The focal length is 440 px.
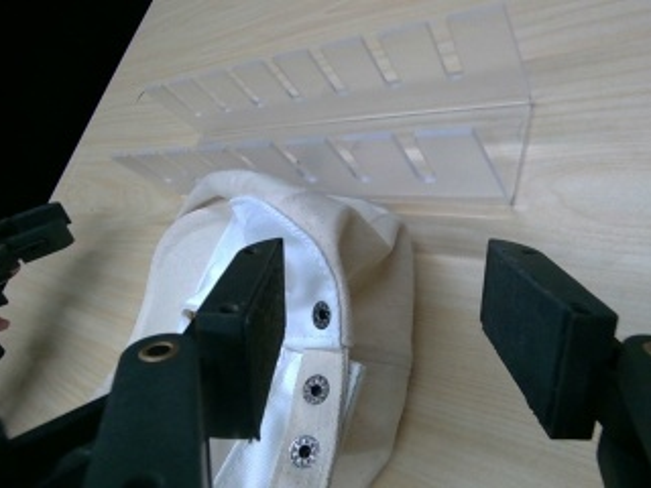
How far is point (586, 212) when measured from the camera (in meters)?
0.198

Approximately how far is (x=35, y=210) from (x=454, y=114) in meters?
0.364

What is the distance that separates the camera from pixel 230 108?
35.5cm

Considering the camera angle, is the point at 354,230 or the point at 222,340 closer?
the point at 222,340

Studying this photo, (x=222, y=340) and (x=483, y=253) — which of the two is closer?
(x=222, y=340)

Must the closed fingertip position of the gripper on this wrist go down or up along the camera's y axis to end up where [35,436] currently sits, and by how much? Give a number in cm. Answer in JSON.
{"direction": "down", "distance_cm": 1.8}

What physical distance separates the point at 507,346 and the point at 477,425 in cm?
11.8

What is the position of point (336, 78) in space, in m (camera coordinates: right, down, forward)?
(0.008, -0.109, 0.290)

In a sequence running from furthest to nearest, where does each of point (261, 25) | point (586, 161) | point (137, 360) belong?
point (261, 25) > point (586, 161) > point (137, 360)

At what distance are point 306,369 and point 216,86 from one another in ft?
0.821

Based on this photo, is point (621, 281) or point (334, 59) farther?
point (334, 59)

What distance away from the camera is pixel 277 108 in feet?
1.096

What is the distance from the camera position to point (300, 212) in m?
0.173

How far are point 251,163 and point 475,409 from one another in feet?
0.612

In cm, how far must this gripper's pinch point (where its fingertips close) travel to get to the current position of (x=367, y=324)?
8.3

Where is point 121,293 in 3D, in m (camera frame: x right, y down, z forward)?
(-0.177, 0.043, 0.392)

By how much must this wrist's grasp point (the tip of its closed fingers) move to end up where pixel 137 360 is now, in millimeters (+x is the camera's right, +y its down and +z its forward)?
(-43, 9, -43)

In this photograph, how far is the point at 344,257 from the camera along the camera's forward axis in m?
0.171

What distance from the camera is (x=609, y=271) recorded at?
0.184m

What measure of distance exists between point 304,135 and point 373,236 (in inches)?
6.43

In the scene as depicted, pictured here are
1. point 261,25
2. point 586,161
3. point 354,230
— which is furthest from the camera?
point 261,25

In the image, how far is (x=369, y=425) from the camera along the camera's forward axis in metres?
0.189

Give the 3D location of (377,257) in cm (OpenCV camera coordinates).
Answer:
(2.3, 0.6, 19.6)

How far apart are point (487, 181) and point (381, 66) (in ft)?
0.425

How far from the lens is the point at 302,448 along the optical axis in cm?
14.2

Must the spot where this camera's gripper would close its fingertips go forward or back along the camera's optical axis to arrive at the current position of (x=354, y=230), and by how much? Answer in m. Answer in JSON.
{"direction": "forward", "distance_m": 0.067}

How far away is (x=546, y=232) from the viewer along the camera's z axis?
205 millimetres
